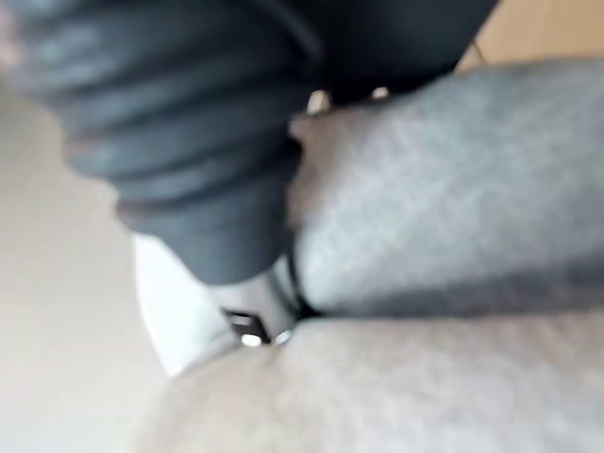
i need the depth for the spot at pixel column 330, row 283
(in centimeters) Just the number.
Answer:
7.3
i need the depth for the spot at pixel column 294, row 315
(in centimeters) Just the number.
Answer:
8.1
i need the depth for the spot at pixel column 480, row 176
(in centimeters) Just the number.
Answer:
7.0
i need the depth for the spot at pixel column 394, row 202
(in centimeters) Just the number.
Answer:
6.5
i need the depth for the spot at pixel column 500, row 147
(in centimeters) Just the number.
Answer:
7.0
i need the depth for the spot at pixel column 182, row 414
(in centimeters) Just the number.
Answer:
8.0
